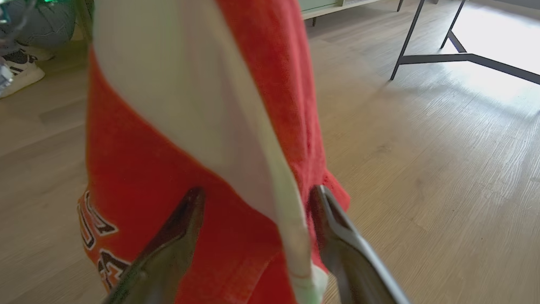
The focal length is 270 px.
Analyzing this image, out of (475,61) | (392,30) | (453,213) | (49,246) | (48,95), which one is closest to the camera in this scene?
(49,246)

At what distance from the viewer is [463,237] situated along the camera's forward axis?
0.69 meters

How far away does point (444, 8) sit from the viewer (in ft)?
7.69

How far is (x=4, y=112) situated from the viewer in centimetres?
95.8

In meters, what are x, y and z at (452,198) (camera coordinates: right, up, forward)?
(0.525, -0.133, 0.793)

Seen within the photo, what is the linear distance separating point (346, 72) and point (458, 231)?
902 mm

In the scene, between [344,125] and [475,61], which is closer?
[344,125]

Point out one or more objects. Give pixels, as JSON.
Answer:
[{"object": "pale shoe", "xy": [20, 67]}, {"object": "hanging clothing", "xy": [164, 173]}]

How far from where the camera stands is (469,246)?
0.68 m

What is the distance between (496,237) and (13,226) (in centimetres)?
122.9

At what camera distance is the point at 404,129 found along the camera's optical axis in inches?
40.64

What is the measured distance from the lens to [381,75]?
135.3 centimetres

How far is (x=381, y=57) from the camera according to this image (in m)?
1.53

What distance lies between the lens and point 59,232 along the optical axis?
622 mm

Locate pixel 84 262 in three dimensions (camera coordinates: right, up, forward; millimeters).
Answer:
(-418, -248, 573)

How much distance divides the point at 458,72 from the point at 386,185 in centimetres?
100.8

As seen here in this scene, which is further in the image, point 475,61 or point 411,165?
point 475,61
